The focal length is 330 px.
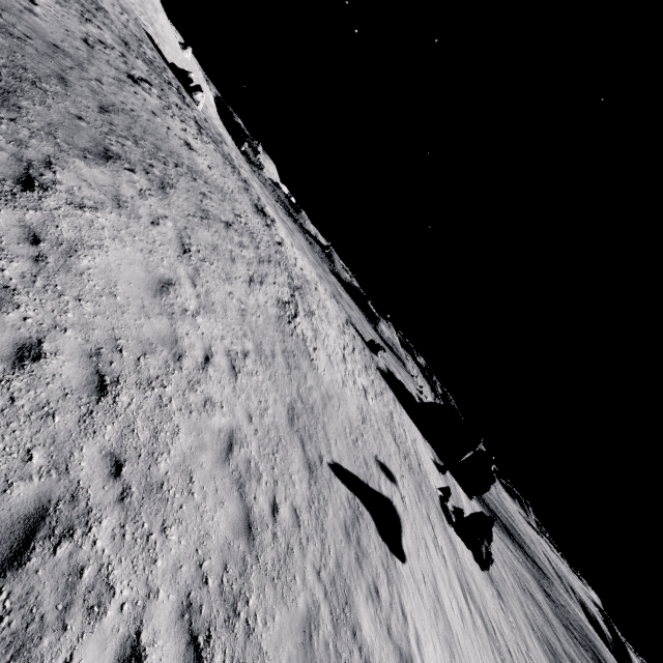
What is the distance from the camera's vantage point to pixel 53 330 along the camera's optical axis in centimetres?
517

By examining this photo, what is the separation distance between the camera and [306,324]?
730 inches

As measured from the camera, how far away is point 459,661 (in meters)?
14.3

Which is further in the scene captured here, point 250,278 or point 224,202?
point 224,202

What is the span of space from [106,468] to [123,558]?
3.98 feet

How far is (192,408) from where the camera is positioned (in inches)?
276

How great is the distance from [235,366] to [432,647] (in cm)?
1281

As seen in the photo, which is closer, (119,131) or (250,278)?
(119,131)

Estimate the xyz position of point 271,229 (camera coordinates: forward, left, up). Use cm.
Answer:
(2453, 441, 755)

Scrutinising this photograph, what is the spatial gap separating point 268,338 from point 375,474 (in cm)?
911

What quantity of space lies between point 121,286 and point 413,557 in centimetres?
1660

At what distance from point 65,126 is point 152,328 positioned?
220 inches

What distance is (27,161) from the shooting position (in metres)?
6.40

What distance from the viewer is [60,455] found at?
4355 millimetres

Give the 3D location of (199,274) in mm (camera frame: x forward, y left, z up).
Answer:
(10273, 4093, 1782)

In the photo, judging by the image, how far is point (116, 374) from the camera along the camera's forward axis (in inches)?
226

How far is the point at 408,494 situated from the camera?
20.8 m

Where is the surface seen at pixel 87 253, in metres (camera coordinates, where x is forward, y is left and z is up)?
(6.60, 4.86, 1.56)

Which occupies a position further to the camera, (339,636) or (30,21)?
(30,21)

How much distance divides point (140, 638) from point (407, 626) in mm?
10607

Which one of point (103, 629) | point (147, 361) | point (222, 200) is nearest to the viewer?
point (103, 629)

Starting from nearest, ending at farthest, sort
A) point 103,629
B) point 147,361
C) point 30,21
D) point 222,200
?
1. point 103,629
2. point 147,361
3. point 30,21
4. point 222,200

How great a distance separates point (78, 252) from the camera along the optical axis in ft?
21.0
